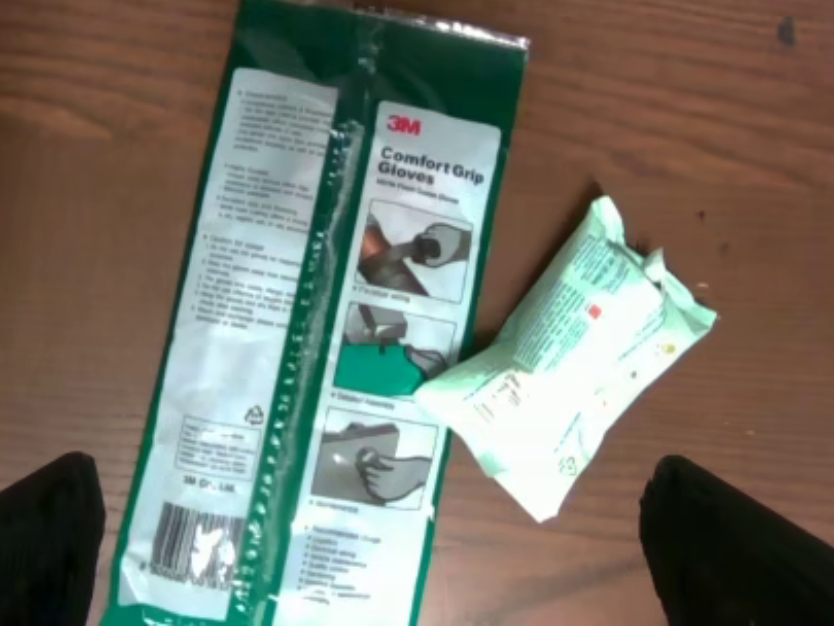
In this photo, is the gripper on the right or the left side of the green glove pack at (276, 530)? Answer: Right
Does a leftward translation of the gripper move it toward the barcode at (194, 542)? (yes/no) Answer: Yes
